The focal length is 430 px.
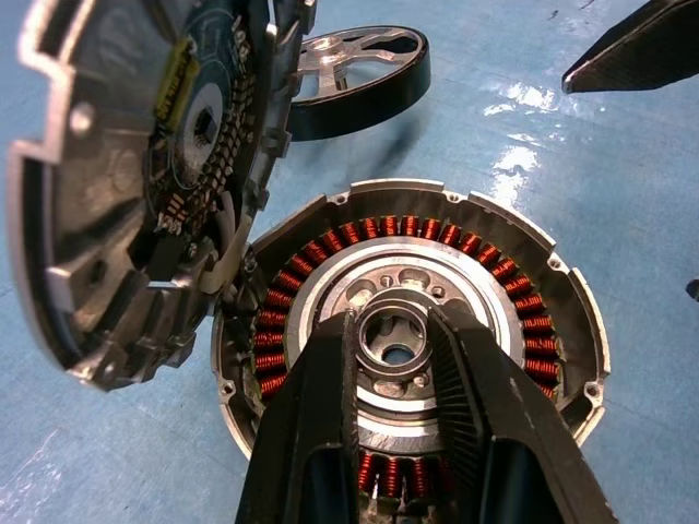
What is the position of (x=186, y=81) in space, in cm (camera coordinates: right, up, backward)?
(-2.6, 2.9, -6.8)

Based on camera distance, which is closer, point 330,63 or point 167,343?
point 167,343

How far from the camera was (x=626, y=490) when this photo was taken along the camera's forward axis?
0.417 ft

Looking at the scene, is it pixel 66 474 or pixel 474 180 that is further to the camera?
pixel 474 180

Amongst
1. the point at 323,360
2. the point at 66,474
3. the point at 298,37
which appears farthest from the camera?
the point at 66,474

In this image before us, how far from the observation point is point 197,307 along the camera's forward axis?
0.088m

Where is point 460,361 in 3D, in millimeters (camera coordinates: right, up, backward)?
(20, -17, -76)

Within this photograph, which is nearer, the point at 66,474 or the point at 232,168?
the point at 232,168

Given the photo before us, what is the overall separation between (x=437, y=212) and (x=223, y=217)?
0.072 metres

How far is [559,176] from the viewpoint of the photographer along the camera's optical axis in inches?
7.67

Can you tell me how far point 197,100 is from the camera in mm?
74

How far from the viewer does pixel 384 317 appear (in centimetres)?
11.3

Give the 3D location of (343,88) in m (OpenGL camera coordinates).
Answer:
(-0.003, 0.078, -0.190)

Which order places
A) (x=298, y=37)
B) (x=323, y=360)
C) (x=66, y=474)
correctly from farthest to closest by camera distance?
1. (x=66, y=474)
2. (x=298, y=37)
3. (x=323, y=360)

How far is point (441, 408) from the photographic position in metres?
0.086

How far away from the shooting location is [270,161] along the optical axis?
0.109 metres

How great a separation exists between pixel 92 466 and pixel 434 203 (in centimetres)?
13.4

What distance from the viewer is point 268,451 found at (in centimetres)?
6.1

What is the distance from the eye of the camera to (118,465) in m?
0.131

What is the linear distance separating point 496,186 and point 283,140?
11.8 centimetres

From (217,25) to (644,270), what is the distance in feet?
0.569

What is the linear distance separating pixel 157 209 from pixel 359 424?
0.061m

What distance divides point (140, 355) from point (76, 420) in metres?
0.094
